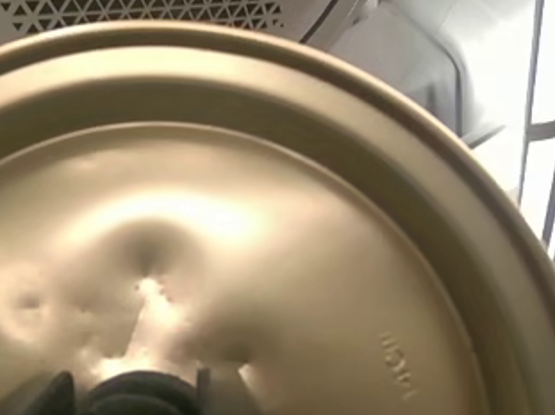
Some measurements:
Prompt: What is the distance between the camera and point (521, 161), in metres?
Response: 2.130 metres

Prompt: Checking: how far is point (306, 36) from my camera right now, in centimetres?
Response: 136.3 centimetres

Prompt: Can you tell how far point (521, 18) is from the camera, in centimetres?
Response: 197.1 centimetres

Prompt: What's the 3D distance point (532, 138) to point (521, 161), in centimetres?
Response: 11.3 centimetres

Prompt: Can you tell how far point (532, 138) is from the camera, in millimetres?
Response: 2034 millimetres

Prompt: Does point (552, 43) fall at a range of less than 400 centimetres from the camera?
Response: yes

